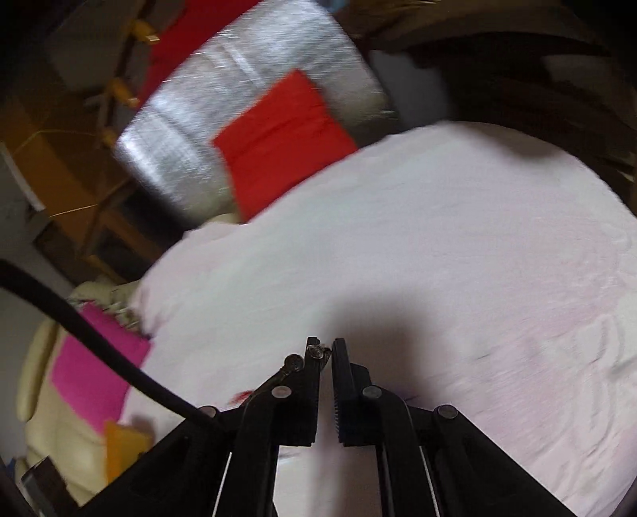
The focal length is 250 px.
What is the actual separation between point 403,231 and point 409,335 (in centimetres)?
12.9

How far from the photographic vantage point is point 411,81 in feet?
2.012

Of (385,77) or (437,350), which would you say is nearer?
(437,350)

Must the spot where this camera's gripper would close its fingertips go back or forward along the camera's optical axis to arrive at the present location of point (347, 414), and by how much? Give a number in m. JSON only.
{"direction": "back", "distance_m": 0.056}

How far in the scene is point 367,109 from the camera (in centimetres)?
69.6

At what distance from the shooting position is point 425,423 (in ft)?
0.219

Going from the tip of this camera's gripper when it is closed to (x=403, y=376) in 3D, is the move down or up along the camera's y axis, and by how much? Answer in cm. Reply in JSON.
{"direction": "down", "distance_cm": 4.0}

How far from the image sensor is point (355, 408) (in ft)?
0.248

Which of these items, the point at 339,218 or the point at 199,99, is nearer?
the point at 339,218

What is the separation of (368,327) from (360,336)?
0.037 ft

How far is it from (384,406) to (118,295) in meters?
1.098

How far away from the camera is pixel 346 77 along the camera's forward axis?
606 mm

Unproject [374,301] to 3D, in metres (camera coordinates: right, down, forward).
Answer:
(0.051, 0.021, 0.237)

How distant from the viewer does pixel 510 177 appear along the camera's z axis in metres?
0.220

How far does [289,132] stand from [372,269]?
0.576 meters

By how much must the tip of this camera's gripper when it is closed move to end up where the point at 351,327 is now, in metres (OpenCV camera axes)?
(0.027, 0.009, 0.104)

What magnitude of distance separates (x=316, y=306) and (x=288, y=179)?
496mm

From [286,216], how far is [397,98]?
65.5cm

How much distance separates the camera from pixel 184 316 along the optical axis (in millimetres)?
506

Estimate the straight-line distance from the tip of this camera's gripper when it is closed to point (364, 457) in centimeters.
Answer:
10.6

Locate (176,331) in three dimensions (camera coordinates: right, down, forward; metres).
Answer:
(-0.334, 0.118, 0.483)

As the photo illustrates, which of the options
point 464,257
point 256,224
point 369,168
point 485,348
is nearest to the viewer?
point 485,348

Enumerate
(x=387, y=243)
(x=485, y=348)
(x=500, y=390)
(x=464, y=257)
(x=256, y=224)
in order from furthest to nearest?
(x=256, y=224), (x=387, y=243), (x=464, y=257), (x=485, y=348), (x=500, y=390)

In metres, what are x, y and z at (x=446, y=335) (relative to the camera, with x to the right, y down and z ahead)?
(0.101, 0.045, 0.177)

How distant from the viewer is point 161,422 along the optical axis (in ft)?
1.039

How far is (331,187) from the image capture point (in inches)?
18.00

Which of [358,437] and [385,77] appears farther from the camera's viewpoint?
[385,77]
